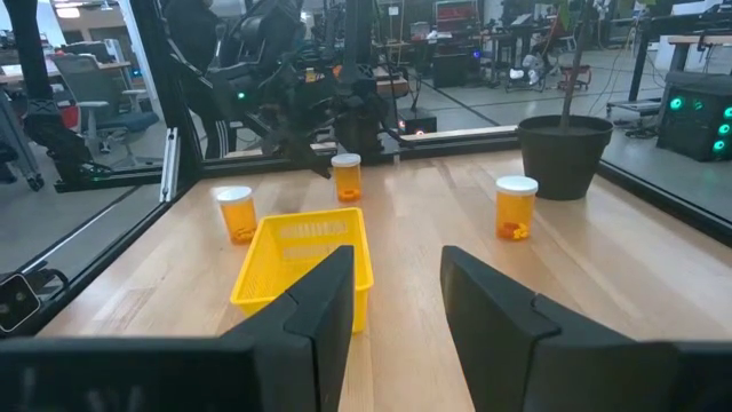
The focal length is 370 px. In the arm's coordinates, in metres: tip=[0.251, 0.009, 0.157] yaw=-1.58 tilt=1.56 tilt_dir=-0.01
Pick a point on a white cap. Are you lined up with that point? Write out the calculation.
White cap: pixel (515, 184)
Spot straight below the gripper: below the image
Offset right in the image: about 0.150 m
Offset up in the image: about 0.308 m
Image right, in the arm's axes = (cos(yaw), sin(yaw)) = (cos(-1.58), sin(-1.58)) = (-0.009, -1.000)
Image up, in the arm's axes = (-sin(yaw), cos(yaw)) = (1.000, -0.009)
Move = offset right * image right + offset up * image up = 0.150 * (-0.009, -1.000) + 0.308 * (1.000, -0.009) = (0.307, -0.153) m
Target = tip + move = (0.251, 0.009) + (0.307, -0.153) = (0.558, -0.144) m
Distance to move = sqrt(0.307^2 + (-0.153)^2) = 0.343 m
Lined up (within 0.02 m)? 0.343 >= 0.02, so no
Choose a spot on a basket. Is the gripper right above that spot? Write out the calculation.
Basket: pixel (299, 238)
Spot straight below the gripper: below the image
Offset right in the image: about -0.098 m
Offset up in the image: about 0.279 m
Image right, in the arm's axes = (cos(yaw), sin(yaw)) = (cos(-1.58), sin(-1.58)) = (-0.009, -1.000)
Image up, in the arm's axes = (-sin(yaw), cos(yaw)) = (1.000, -0.009)
Move = offset right * image right + offset up * image up = -0.098 * (-0.009, -1.000) + 0.279 * (1.000, -0.009) = (0.280, 0.095) m
Target = tip + move = (0.251, 0.009) + (0.280, 0.095) = (0.531, 0.104) m
Distance to move = sqrt(0.280^2 + 0.095^2) = 0.296 m
Lined up (within 0.02 m)? 0.296 >= 0.02, so no
